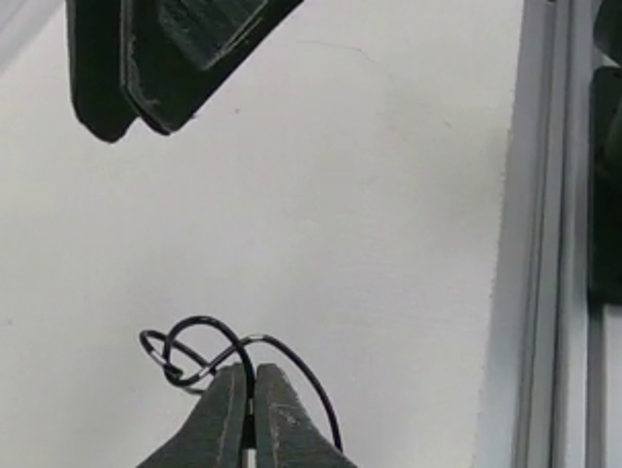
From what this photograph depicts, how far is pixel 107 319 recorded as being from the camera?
442 mm

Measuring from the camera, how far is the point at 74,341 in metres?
0.432

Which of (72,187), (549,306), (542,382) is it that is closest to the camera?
(542,382)

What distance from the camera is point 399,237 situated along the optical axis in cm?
48.2

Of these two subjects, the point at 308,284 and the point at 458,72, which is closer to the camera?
the point at 308,284

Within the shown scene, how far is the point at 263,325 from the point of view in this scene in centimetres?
43.8

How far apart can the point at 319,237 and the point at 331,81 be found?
0.492ft

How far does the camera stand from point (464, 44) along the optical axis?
610 millimetres

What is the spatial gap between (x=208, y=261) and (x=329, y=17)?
0.839 feet

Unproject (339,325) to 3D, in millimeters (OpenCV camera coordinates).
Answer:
(15, 50, 439)

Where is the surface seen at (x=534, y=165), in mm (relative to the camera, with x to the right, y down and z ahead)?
(141, -43, 525)

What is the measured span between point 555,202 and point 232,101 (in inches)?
8.88

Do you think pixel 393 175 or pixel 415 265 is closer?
pixel 415 265

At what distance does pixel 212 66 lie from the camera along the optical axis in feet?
0.495

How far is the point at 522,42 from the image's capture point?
2.012 feet

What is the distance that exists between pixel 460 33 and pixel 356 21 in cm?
7.9

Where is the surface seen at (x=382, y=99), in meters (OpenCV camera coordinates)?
(0.049, -0.092, 0.569)

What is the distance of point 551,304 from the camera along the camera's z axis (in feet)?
1.473

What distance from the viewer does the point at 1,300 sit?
452 millimetres

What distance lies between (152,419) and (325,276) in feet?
0.423

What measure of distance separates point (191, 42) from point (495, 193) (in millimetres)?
382

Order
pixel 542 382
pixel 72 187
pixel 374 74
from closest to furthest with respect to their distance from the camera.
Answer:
pixel 542 382, pixel 72 187, pixel 374 74

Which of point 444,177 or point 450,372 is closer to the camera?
point 450,372
